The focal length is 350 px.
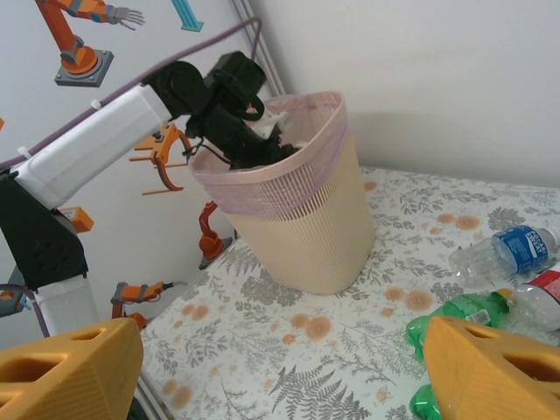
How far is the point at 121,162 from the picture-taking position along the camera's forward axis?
0.757 m

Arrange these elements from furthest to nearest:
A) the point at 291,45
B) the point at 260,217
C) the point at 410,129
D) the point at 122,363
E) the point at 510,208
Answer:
the point at 291,45 > the point at 410,129 > the point at 510,208 > the point at 260,217 > the point at 122,363

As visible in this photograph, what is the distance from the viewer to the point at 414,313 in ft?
1.785

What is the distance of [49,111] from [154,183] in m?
0.250

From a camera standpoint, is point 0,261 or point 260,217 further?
point 0,261

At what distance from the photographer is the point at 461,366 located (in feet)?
0.249

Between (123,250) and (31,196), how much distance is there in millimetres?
450

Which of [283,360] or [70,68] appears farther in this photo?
[70,68]

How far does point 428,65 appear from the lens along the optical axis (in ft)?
2.266

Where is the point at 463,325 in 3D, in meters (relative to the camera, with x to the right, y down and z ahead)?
(0.044, 0.028, 0.083)

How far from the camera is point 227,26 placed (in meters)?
0.860

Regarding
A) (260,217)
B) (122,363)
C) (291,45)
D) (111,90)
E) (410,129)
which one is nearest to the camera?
(122,363)

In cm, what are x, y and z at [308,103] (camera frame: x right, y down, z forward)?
(5.1, -19.6, 63.9)

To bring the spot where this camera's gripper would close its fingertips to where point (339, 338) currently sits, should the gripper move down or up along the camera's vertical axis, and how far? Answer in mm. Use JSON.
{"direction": "down", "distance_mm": 178}

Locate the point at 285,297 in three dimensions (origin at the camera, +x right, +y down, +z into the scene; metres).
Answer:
(0.009, 0.175, 0.681)

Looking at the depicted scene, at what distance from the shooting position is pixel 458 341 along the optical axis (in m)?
0.077

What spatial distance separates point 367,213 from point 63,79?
0.638 m

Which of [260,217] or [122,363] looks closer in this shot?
[122,363]

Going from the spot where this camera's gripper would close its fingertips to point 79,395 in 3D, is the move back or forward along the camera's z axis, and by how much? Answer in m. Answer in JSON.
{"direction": "back", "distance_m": 0.026}

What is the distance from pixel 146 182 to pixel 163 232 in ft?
0.431

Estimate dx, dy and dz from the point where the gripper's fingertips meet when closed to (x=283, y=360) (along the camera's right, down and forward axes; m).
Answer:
(0.003, 0.218, 0.481)

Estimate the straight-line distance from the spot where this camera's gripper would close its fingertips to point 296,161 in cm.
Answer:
38.4

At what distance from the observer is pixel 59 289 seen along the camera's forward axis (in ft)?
1.299

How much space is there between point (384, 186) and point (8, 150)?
2.552 ft

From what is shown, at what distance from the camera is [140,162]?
78.4 centimetres

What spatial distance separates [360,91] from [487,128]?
0.304 m

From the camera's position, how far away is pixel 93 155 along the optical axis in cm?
40.3
